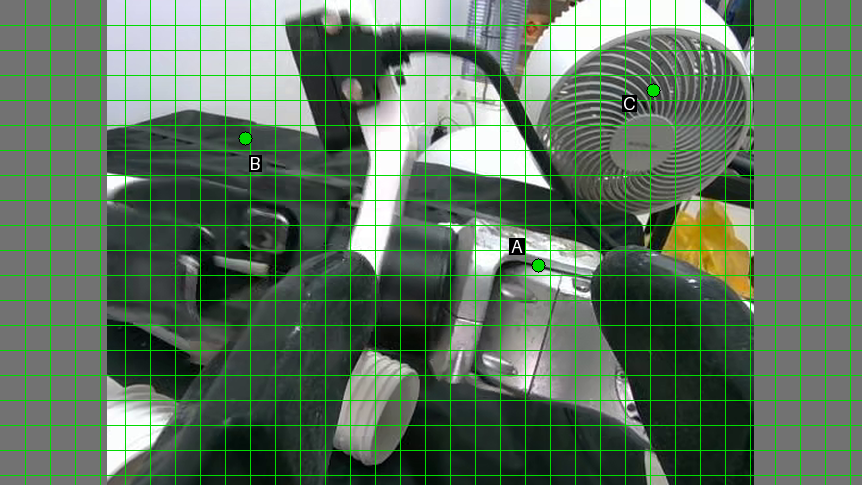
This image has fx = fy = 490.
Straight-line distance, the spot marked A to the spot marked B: 50.2cm.
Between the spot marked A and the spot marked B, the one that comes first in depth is the spot marked A.
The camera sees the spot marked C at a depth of 51.2cm.
